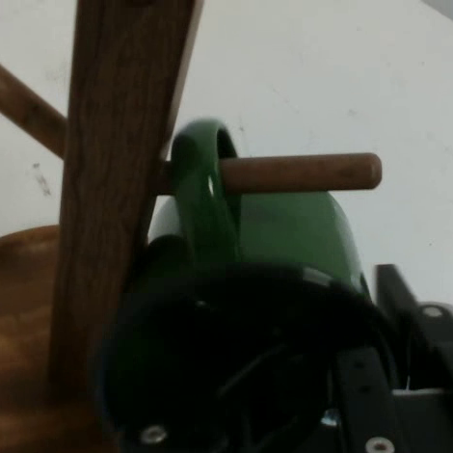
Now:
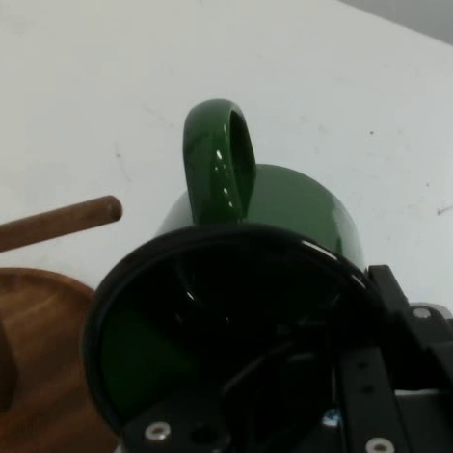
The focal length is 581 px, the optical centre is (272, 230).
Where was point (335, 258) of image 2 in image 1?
moved
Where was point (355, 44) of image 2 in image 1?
out of view
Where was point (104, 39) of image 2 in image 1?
[238, 17]
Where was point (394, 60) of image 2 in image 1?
out of view
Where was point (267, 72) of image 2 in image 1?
[397, 87]
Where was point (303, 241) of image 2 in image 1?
moved
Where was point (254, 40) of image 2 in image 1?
[386, 53]
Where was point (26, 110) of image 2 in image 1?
hidden
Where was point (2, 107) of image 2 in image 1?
hidden
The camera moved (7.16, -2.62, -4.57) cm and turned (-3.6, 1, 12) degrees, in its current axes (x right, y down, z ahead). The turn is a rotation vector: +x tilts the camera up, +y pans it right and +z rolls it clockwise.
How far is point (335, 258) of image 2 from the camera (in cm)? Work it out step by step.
Same point in image 1: it moved, so can't triangulate
Depth by eye ≈ 14.6 cm
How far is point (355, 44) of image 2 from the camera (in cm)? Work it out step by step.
Same point in image 1: out of view, so can't triangulate
Depth by eye ≈ 60.1 cm
